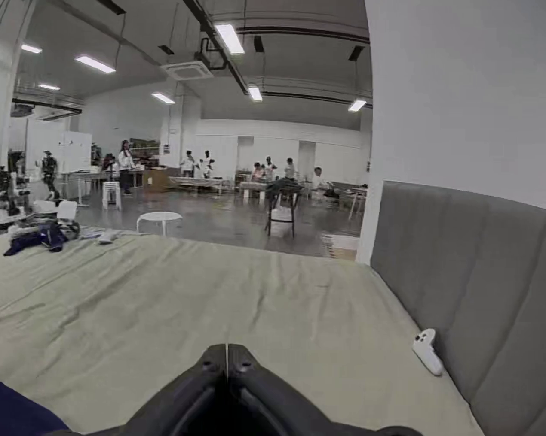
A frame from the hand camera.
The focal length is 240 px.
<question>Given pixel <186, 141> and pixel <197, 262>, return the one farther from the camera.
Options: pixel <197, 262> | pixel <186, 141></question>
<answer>pixel <186, 141></answer>
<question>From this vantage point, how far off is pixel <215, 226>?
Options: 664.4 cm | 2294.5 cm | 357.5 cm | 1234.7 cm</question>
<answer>357.5 cm</answer>
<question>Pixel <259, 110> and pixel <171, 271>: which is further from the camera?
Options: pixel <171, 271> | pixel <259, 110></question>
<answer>pixel <259, 110></answer>
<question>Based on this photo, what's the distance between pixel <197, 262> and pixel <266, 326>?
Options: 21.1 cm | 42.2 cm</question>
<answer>42.2 cm</answer>
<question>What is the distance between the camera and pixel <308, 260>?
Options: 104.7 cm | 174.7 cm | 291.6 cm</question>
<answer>104.7 cm</answer>
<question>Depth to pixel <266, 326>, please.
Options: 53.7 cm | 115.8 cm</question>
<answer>53.7 cm</answer>
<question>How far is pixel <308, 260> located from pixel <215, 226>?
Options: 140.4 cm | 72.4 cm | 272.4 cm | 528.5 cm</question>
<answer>272.4 cm</answer>
